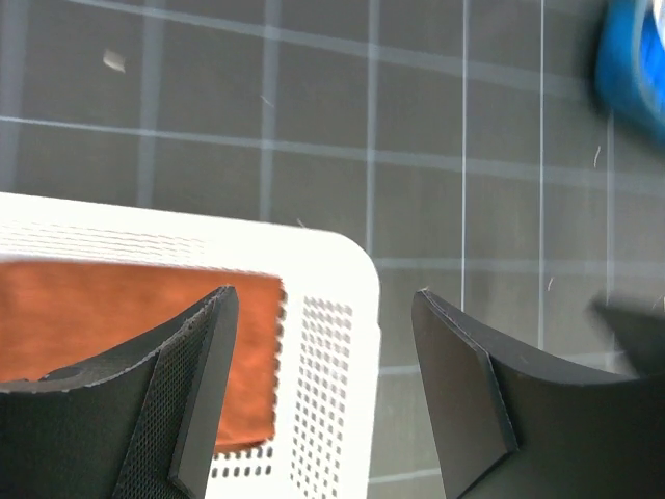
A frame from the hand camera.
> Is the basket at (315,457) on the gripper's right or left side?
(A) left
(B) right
A
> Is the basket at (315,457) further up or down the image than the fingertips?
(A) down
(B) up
A
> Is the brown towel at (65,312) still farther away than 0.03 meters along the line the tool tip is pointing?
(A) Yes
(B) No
A
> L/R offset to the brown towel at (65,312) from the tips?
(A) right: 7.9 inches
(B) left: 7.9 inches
B
